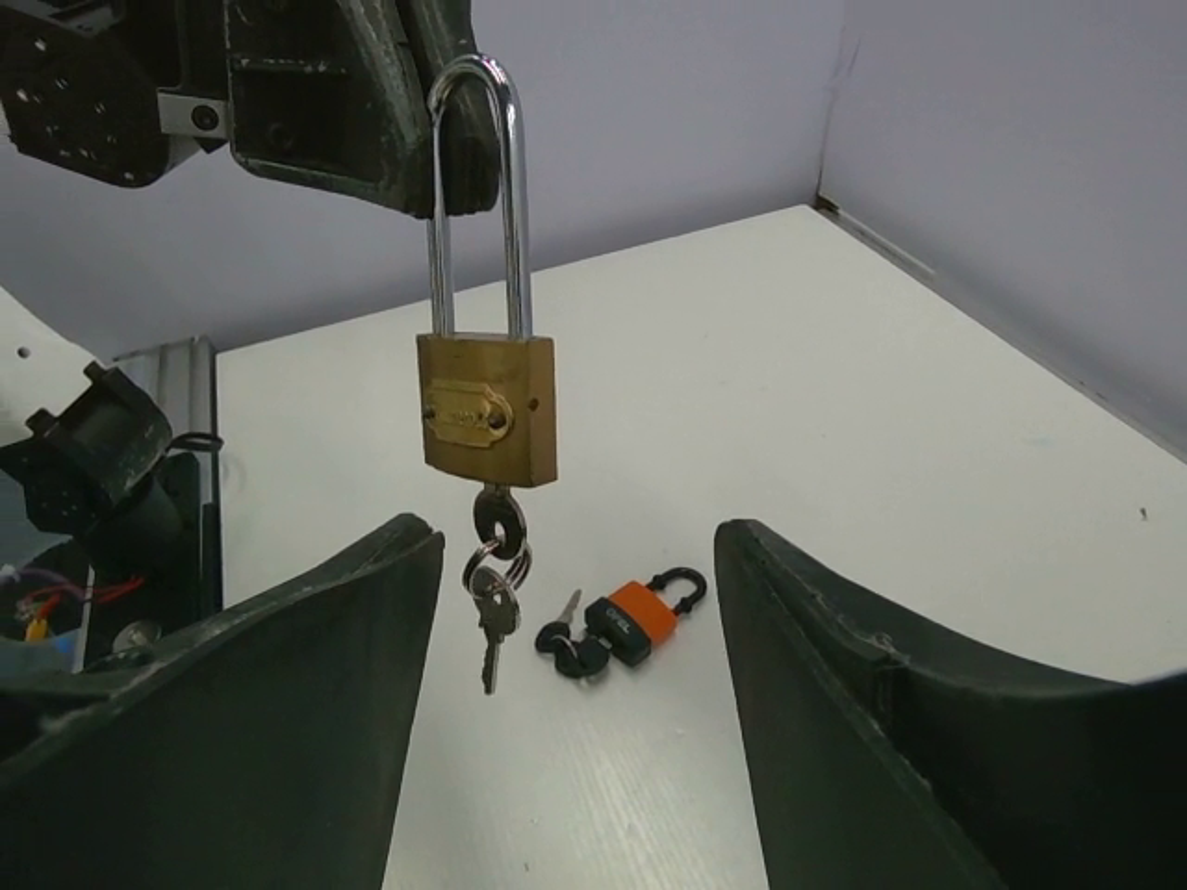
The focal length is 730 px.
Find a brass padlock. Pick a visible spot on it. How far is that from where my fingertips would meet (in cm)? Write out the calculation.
Where the fingertips would meet: at (576, 530), depth ≈ 14.9 cm
Brass padlock: at (488, 384), depth ≈ 13.2 cm
Forward = object depth - fingertip depth = 13.2 - 14.9 = -1.7 cm
Right of the fingertips ≈ -1.6 cm
Down from the fingertips ≈ -2.9 cm
Total distance = sqrt(forward^2 + right^2 + down^2) = sqrt((-1.7)^2 + (-1.6)^2 + (-2.9)^2) = 3.7 cm
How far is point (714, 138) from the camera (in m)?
0.832
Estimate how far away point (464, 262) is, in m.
0.811
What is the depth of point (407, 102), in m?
0.129
